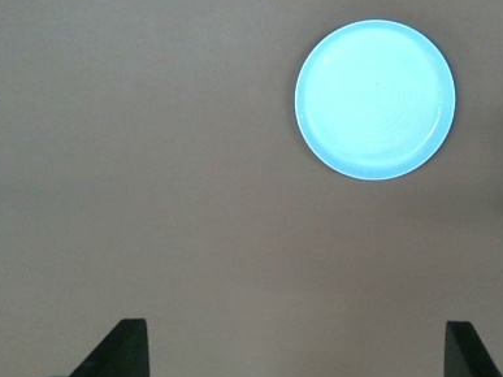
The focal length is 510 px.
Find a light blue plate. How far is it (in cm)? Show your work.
Pixel: (373, 94)
Edges: (295, 99), (454, 99)
Size in the image = 454 − 295 = 159 px
Real size ≈ 18.4 cm
Depth = focal length × real size / size in the image = 510 × 18.4 / 159 = 59.0 cm
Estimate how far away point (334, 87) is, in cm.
59.6
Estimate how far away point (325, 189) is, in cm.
62.7
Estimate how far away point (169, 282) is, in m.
0.66
